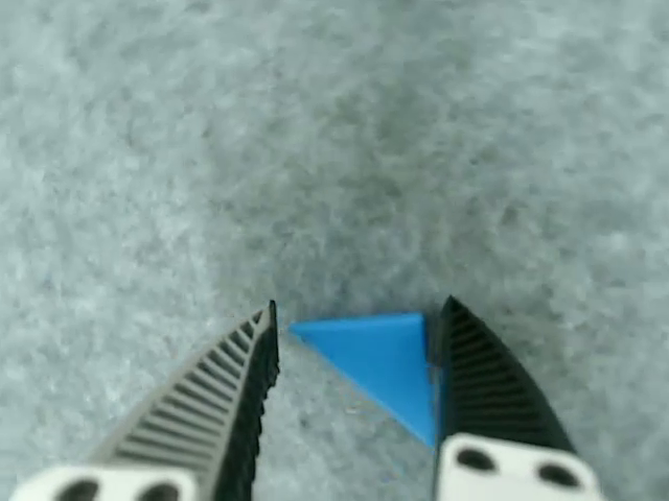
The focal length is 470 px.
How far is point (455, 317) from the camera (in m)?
0.110
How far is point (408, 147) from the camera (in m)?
0.120
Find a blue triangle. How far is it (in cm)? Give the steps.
Position in the image: (382, 358)
Edges: (359, 386), (420, 313)
Size in the image = √((420 - 359)² + (386 - 313)²) = 95 px
Physical size ≈ 2.5 cm
Distance from the camera = focal length × physical size / size in the image = 470 × 2.5 / 95 = 12.4 cm
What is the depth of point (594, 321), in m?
0.117
